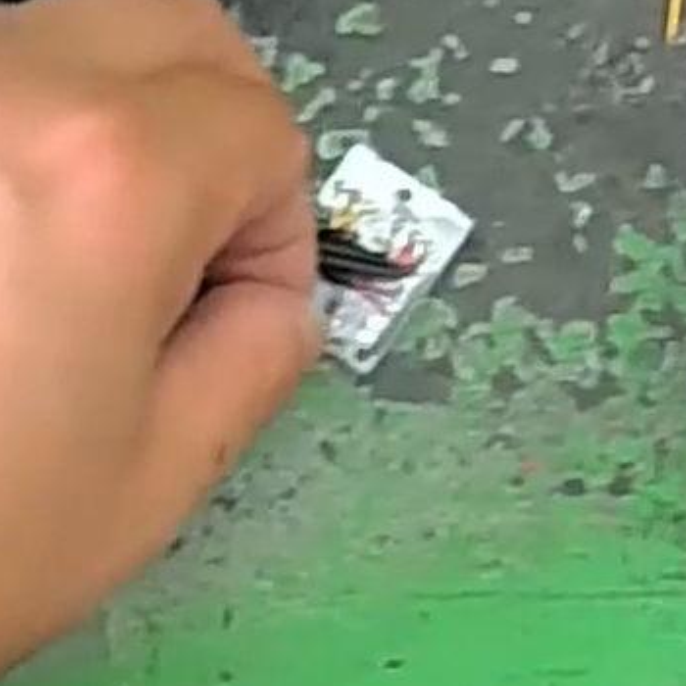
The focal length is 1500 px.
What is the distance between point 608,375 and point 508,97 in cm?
5.2

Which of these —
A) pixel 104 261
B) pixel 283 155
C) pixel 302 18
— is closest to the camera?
pixel 104 261

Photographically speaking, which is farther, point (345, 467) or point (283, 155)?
point (345, 467)

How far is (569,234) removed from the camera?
265 mm

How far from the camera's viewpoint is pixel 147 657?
256 mm

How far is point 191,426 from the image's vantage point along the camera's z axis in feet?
0.68

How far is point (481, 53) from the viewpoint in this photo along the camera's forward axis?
263 millimetres

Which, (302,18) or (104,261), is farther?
(302,18)

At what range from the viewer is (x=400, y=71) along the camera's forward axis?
0.26 metres

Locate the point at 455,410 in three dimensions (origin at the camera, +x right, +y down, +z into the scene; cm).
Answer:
(2.0, 1.2, 26.3)

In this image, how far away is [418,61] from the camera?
26.1 centimetres

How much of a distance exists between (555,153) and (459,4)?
31 millimetres

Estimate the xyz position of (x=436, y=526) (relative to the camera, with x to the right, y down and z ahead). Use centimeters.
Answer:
(1.6, 3.2, 26.2)

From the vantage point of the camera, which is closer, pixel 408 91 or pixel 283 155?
pixel 283 155

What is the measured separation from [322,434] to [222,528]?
23 millimetres

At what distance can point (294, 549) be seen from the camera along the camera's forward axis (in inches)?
10.19

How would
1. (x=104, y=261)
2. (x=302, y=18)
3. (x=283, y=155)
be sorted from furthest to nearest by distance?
(x=302, y=18) → (x=283, y=155) → (x=104, y=261)

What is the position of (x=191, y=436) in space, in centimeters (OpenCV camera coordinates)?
(-2.1, 1.3, 20.6)

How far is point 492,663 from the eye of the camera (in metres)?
0.26

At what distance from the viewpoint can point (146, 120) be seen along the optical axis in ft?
0.60

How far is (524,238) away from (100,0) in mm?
91

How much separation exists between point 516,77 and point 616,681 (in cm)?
10.7

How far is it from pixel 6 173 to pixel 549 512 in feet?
0.41
